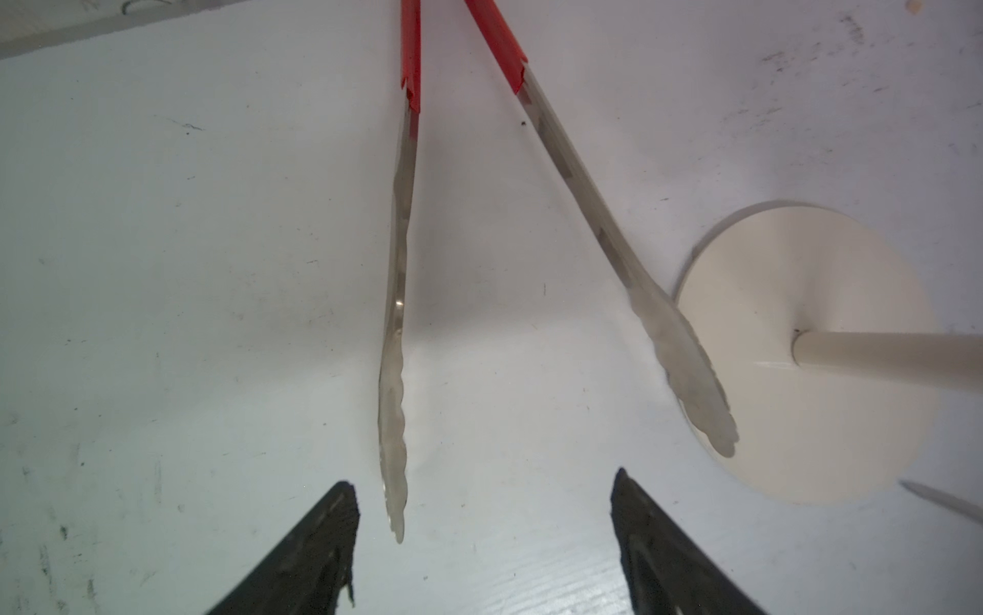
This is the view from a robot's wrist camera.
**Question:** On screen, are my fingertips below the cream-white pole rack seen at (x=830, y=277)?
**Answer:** Yes

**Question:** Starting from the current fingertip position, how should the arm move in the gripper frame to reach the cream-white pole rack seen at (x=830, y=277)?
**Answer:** Right 17.8 centimetres / up 1.9 centimetres / forward 10.1 centimetres

